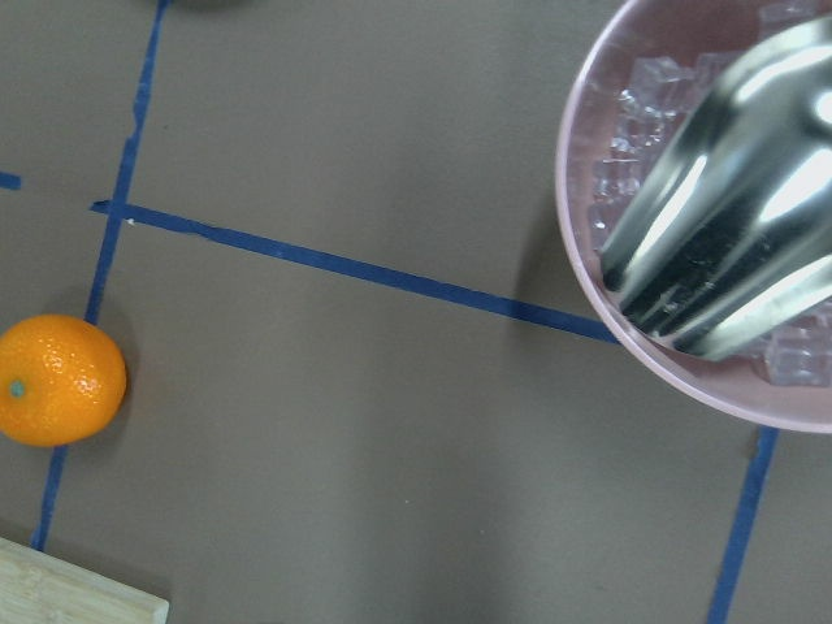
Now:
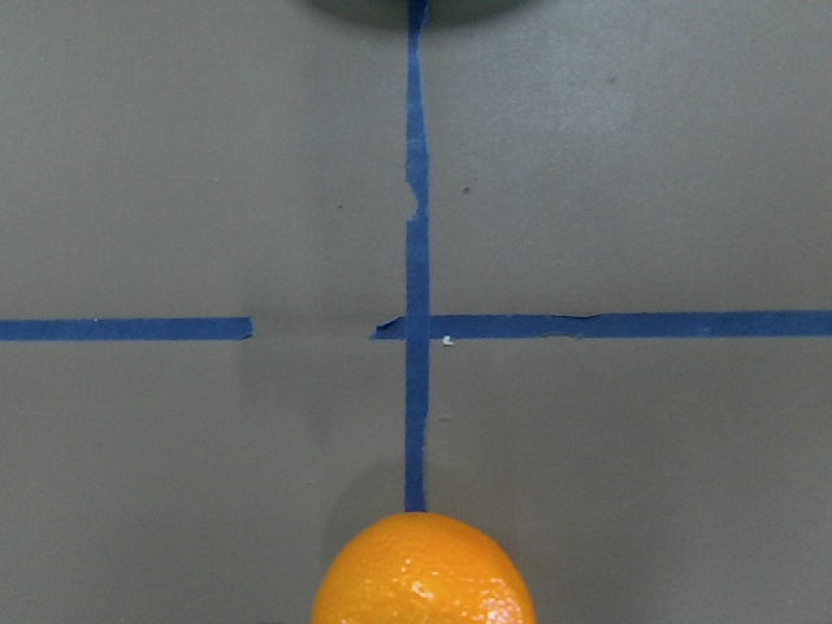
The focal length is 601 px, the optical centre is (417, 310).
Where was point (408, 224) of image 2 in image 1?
[127, 140]
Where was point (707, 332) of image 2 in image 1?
[280, 255]
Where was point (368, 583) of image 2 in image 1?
[13, 340]
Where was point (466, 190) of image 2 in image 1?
[166, 126]
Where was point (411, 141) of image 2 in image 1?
[142, 84]
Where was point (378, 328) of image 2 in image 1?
[94, 203]
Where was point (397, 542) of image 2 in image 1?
[41, 325]
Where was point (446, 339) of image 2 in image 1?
[131, 221]
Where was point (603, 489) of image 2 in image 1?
[197, 335]
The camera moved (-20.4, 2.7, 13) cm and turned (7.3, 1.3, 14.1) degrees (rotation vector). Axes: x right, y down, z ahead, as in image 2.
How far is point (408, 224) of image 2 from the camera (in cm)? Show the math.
Match in image 1: (127, 140)
Lens distortion: small
Without the rotation = (127, 140) rotated by (-7.3, -1.3, -14.1) degrees = (93, 294)
Disparity in x = 93 - 408 = -315 px
Pixels from centre = 93 - 417 = -324 px
Depth = (focal length · move right - pixels from centre · move ahead) / disparity = (601 · (-20.4) - (-324) · 13) / (-315) = (-12260.4 - (-4212)) / (-315) = -8048.4 / (-315) = 25.6 cm
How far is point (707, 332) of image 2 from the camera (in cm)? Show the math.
Match in image 1: (280, 255)
Lens distortion: small
Without the rotation = (280, 255) rotated by (-7.3, -1.3, -14.1) degrees = (266, 368)
Disparity in x = 266 - 707 = -441 px
Pixels from centre = 266 - 417 = -151 px
Depth = (focal length · move right - pixels from centre · move ahead) / disparity = (601 · (-20.4) - (-151) · 13) / (-441) = (-12260.4 - (-1963)) / (-441) = -10297.4 / (-441) = 23.4 cm
